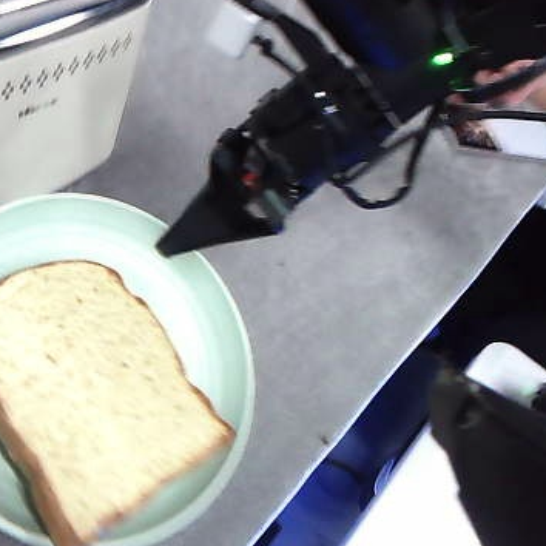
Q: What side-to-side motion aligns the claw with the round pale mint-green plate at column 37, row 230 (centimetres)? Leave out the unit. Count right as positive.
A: -11.8
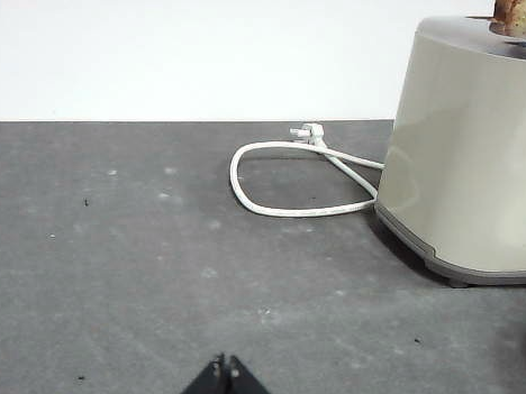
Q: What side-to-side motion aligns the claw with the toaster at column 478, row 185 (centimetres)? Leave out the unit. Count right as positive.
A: 17.6
